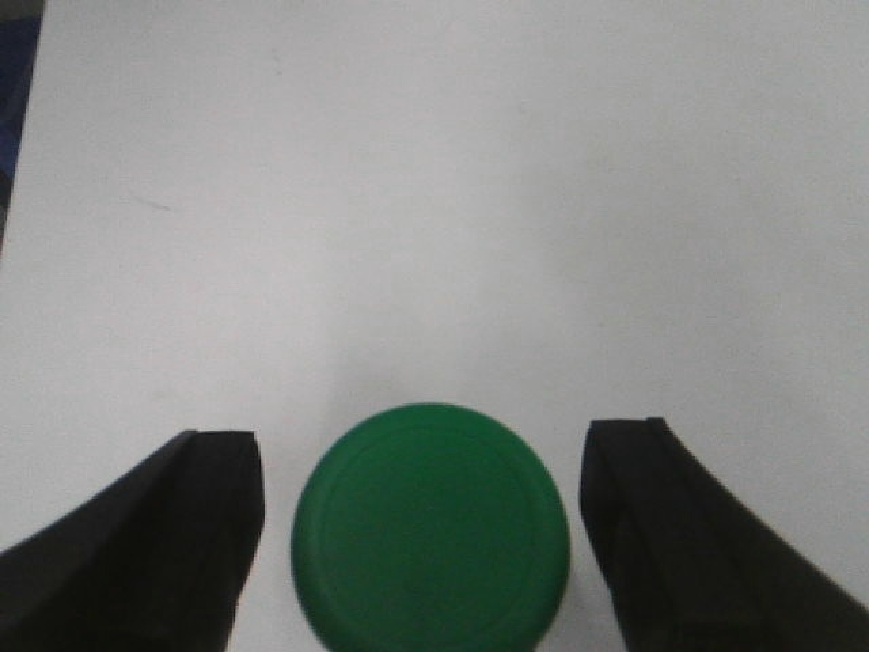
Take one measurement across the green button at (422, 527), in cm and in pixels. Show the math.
Actual size ≈ 4.2 cm
Edge pixels: (293, 527), (568, 527)
Size in pixels = 568 - 293 = 275 px
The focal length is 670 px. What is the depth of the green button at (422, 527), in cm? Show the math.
Depth = focal length · actual size / size in pixels = 670 · 4.2 / 275 = 10.2 cm
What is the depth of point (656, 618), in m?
0.076
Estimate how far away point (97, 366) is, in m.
0.199
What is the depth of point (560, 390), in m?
0.185
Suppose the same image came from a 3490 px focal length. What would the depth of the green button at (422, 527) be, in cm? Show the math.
Depth = focal length · actual size / size in pixels = 3490 · 4.2 / 275 = 53.3 cm
